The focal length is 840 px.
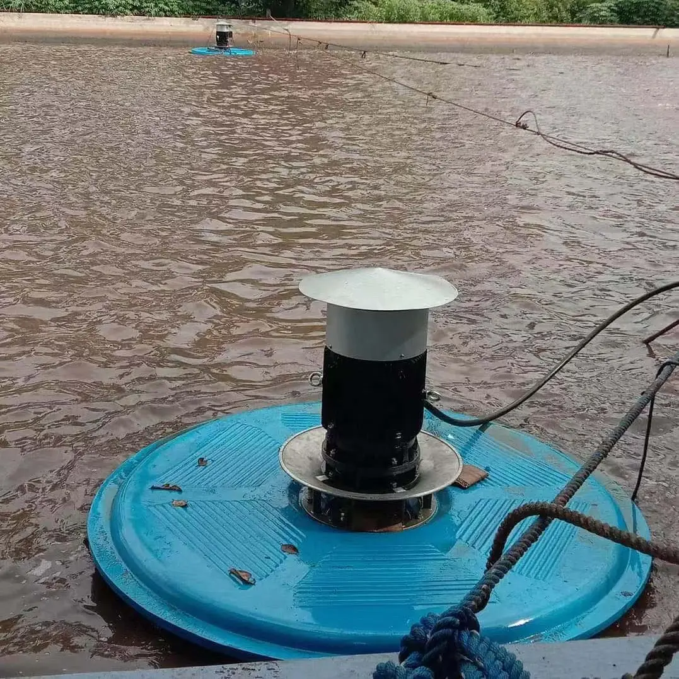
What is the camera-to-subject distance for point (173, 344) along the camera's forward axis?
216 inches

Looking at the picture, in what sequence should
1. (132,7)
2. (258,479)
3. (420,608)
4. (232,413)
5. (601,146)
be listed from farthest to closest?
(132,7)
(601,146)
(232,413)
(258,479)
(420,608)

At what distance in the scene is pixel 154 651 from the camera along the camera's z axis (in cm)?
289

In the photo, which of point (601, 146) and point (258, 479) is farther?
point (601, 146)

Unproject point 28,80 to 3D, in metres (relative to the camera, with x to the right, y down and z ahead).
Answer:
(-5.74, -4.79, 15.59)

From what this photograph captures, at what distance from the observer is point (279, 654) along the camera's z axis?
105 inches

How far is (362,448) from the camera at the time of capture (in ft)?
10.3

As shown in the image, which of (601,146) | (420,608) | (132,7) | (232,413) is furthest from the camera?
(132,7)

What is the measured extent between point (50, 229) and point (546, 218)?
4.83 metres

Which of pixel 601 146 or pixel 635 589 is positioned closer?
pixel 635 589

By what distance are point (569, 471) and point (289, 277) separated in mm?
3463

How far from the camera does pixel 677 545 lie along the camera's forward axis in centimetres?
368

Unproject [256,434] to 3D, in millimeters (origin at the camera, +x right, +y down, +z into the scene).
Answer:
(-379, 437, 3873)

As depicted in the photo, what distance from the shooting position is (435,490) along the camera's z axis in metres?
3.16

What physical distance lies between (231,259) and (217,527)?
4130mm

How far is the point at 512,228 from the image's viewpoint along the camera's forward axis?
8258mm

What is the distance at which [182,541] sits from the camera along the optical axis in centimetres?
311

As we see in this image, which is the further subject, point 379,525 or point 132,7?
point 132,7

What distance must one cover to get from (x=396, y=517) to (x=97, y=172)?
732cm

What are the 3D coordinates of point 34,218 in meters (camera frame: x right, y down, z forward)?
(-2.82, -1.12, 7.80)

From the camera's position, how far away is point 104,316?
584cm

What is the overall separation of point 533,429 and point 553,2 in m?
34.4

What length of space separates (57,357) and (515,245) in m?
4.34
